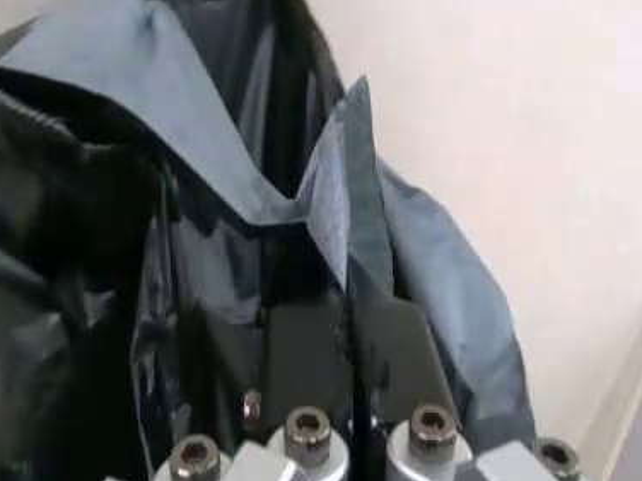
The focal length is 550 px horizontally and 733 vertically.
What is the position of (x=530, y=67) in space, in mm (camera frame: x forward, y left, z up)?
(406, -148, 91)

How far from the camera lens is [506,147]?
0.420m

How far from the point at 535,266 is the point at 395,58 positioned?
0.751 ft

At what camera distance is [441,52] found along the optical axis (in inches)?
14.04

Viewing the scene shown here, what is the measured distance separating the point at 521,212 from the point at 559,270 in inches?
3.44

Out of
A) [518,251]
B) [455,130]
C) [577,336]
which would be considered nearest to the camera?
[455,130]

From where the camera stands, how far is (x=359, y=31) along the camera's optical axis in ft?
1.049

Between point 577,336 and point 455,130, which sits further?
point 577,336

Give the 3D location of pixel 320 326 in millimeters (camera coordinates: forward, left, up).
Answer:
(119, 0, -14)

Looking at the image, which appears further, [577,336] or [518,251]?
[577,336]

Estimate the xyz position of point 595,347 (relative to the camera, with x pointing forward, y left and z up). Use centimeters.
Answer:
(59.6, -28.9, -8.5)

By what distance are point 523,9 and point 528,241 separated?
5.90 inches

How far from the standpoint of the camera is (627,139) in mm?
504

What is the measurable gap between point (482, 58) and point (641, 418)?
501mm

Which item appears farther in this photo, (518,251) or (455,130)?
(518,251)

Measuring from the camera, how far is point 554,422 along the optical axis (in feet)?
1.978

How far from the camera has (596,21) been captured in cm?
43.0

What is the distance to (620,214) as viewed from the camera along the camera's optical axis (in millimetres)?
539

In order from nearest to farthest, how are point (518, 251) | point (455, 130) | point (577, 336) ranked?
point (455, 130) < point (518, 251) < point (577, 336)

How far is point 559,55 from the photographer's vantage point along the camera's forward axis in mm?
419

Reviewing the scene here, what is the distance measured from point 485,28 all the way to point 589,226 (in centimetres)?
21.9

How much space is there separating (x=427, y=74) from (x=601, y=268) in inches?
11.91

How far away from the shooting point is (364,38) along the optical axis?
322mm
